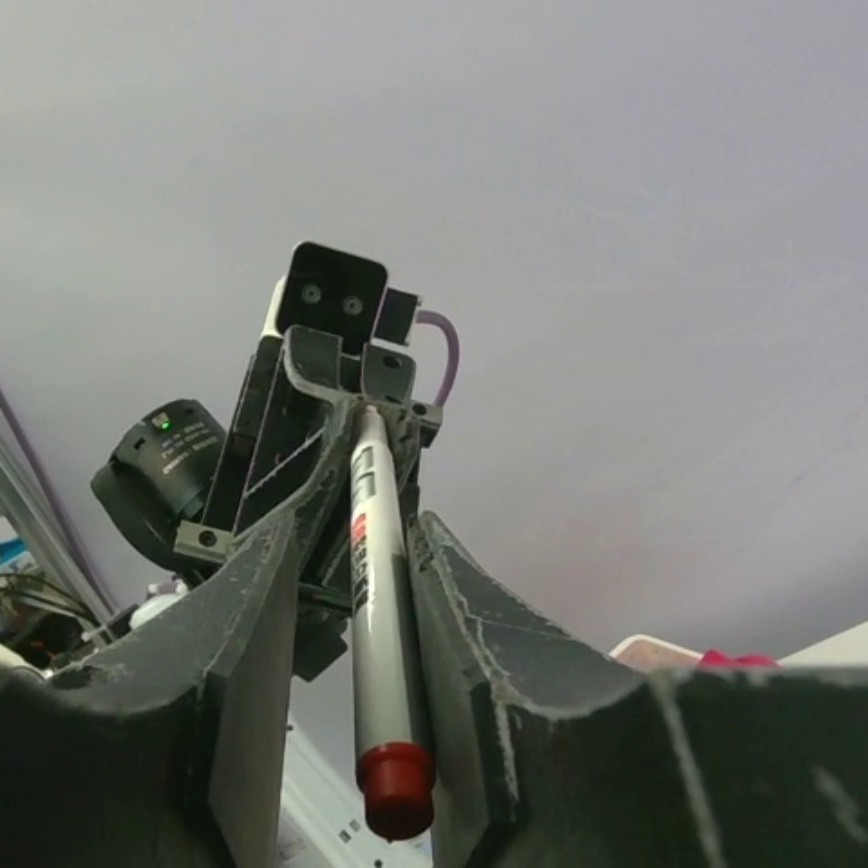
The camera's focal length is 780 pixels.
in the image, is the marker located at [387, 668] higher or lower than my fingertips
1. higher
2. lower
2.
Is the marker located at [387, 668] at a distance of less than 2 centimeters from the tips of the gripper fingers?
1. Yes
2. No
2.
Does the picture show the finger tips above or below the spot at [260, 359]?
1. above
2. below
2.
